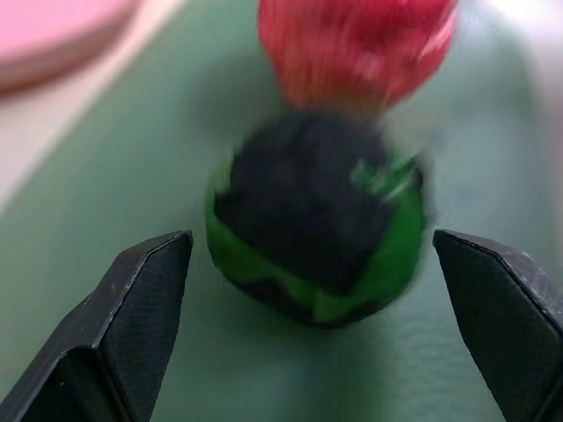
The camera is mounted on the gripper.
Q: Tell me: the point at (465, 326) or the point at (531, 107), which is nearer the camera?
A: the point at (465, 326)
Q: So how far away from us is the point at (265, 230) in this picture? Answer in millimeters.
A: 77 mm
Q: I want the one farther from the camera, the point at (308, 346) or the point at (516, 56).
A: the point at (516, 56)
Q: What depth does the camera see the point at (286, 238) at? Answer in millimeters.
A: 76 mm
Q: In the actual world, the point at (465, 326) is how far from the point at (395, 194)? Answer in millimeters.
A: 38 mm
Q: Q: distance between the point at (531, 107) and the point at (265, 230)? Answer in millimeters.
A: 165 mm
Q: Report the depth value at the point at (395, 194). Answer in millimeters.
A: 79 mm
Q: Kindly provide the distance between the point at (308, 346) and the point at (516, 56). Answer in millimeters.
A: 196 mm
